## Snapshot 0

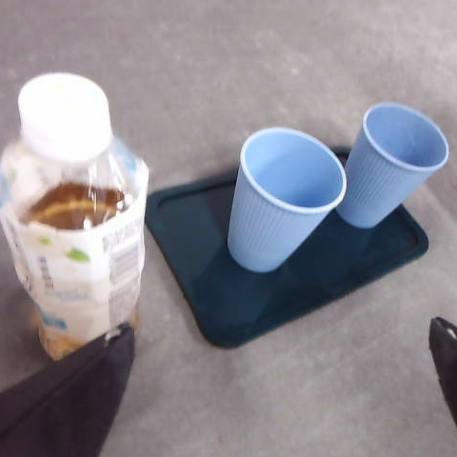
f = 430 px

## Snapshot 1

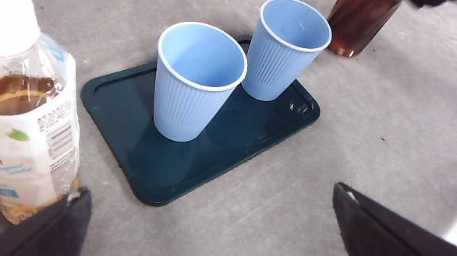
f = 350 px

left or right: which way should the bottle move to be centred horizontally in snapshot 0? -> Right.
